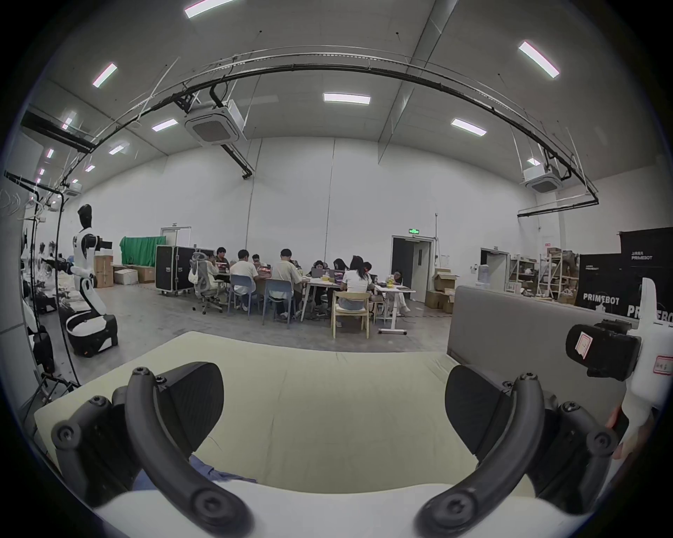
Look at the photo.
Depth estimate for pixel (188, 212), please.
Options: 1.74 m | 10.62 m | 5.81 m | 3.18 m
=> 5.81 m
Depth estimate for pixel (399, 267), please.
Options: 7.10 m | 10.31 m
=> 7.10 m
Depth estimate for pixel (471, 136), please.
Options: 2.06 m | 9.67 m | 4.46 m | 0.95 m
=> 4.46 m
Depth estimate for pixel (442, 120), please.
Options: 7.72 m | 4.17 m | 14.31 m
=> 4.17 m
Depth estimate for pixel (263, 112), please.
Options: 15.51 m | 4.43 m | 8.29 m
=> 4.43 m
